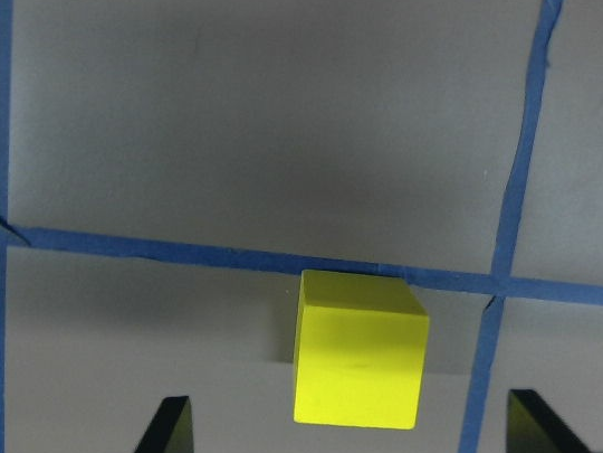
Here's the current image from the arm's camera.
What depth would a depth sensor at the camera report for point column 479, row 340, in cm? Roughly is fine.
26

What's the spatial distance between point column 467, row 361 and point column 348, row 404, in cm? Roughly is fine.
8

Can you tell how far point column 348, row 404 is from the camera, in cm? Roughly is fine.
20

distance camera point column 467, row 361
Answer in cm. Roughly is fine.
26

